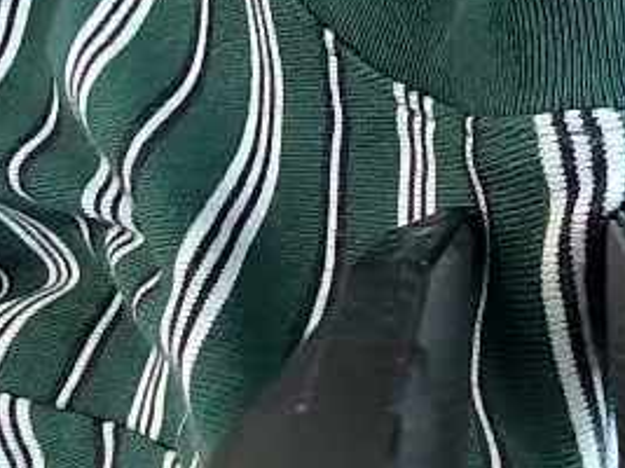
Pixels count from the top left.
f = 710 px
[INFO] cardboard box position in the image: not in view
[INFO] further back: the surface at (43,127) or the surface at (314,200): the surface at (43,127)
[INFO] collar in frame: Y
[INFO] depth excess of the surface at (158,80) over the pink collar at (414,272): not in view
